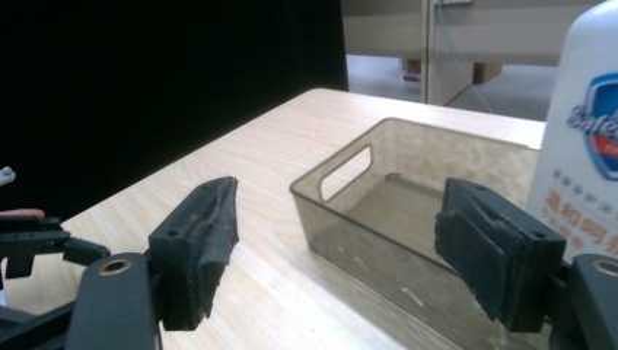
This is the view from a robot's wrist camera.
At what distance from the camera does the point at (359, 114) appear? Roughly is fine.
Roughly 55 cm from the viewpoint.
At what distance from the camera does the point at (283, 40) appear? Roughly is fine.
Roughly 146 cm from the viewpoint.
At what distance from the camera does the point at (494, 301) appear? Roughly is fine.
Roughly 7 cm from the viewpoint.
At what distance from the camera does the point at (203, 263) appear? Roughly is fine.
Roughly 7 cm from the viewpoint.
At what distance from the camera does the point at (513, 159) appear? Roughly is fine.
Roughly 27 cm from the viewpoint.
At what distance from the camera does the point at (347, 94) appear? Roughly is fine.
Roughly 64 cm from the viewpoint.
